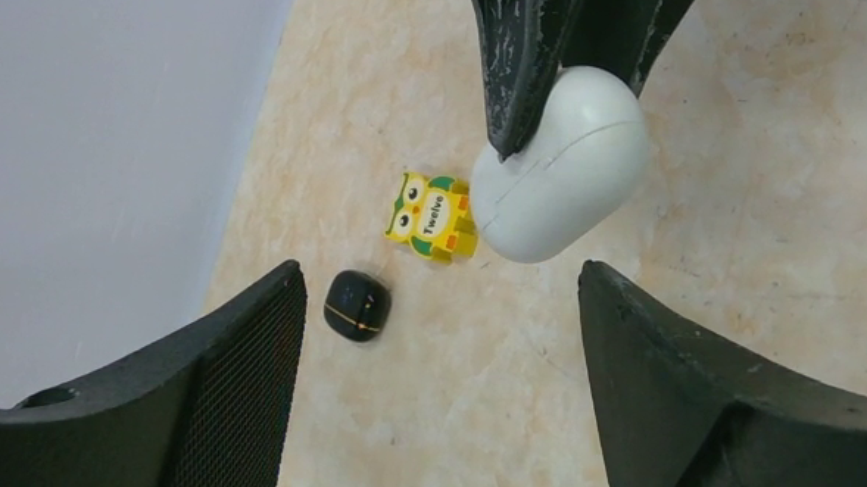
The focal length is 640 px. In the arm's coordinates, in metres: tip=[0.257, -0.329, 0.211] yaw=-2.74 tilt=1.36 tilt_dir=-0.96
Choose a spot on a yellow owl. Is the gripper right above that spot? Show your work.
Yellow owl: pixel (430, 224)
Going straight down, the gripper lands at: (750, 365)
Error right in the image ≈ -0.171 m
Error up in the image ≈ 0.102 m
Image right, in the arm's axes = (cos(yaw), sin(yaw)) = (cos(-2.74), sin(-2.74)) = (-0.920, -0.391)
Image up, in the arm's axes = (-sin(yaw), cos(yaw)) = (0.391, -0.920)
Move = error right * image right + error up * image up = -0.171 * (-0.920, -0.391) + 0.102 * (0.391, -0.920) = (0.197, -0.027) m
New position = tip + move = (0.257, -0.329) + (0.197, -0.027) = (0.454, -0.356) m
Length of the move = sqrt(0.197^2 + (-0.027)^2) = 0.199 m
Lined up (within 0.02 m)? 0.199 >= 0.02, so no
